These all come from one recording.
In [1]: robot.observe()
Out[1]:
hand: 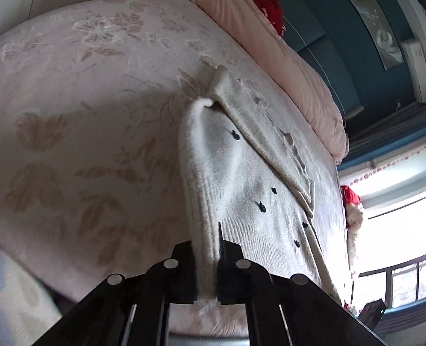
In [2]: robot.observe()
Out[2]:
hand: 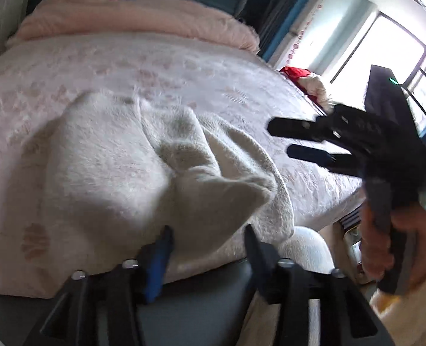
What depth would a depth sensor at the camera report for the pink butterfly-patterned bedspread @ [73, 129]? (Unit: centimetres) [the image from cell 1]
The depth of the pink butterfly-patterned bedspread @ [73, 129] is 15 cm.
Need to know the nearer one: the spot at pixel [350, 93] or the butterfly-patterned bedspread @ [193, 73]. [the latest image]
In the depth comparison of the spot at pixel [350, 93] and the butterfly-patterned bedspread @ [193, 73], the closer one is the butterfly-patterned bedspread @ [193, 73].
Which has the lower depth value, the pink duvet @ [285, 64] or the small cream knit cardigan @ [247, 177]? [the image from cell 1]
Looking at the pink duvet @ [285, 64] and the small cream knit cardigan @ [247, 177], the camera sits closer to the small cream knit cardigan.
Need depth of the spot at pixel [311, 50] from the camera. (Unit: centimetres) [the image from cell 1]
Seen from the camera, the spot at pixel [311, 50] lies at a depth of 130 cm.
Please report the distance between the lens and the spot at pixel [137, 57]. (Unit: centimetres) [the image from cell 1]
The spot at pixel [137, 57] has a depth from the camera of 26 cm.
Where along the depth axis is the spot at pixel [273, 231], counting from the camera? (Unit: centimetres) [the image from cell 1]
Looking through the camera, the spot at pixel [273, 231] is about 28 cm away.
